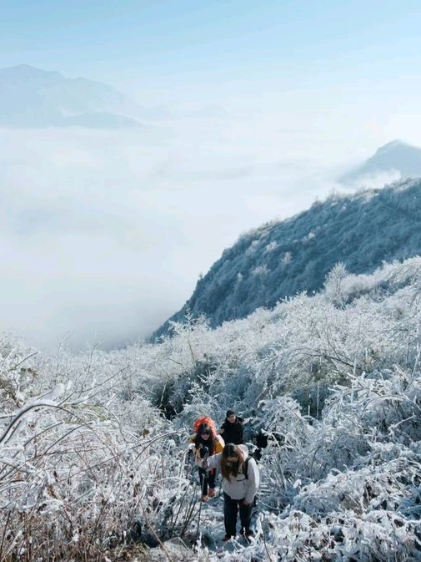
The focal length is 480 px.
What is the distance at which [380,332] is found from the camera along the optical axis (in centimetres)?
914

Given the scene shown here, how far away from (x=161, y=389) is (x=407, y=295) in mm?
8277

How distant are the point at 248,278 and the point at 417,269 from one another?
3676cm

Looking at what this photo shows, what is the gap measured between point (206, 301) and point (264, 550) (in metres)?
43.3

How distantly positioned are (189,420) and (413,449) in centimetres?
755

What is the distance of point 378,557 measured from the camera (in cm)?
373

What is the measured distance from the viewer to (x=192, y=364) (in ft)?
53.2

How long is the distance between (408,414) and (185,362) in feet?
36.3

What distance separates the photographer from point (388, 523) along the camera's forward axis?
3733 millimetres

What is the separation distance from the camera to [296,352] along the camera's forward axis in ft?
34.9

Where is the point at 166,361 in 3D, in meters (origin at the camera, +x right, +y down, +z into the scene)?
(-1.62, 2.95, 17.55)

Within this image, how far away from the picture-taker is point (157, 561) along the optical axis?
4.53m

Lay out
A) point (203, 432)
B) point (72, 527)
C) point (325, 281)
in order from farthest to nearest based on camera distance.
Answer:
1. point (325, 281)
2. point (203, 432)
3. point (72, 527)

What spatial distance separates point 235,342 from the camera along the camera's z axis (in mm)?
16138

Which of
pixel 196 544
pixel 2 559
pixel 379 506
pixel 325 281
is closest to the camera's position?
pixel 2 559

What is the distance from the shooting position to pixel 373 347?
10347 millimetres

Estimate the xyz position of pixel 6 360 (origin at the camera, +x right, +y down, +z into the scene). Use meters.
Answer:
(-2.61, 1.01, 6.06)

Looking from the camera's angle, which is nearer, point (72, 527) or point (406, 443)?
point (72, 527)

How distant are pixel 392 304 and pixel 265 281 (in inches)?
1146

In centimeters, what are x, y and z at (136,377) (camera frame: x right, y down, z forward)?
(-251, 325, 1610)

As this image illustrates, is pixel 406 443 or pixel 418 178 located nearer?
pixel 406 443

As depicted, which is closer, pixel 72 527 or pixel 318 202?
pixel 72 527

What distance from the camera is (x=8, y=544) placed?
295 centimetres
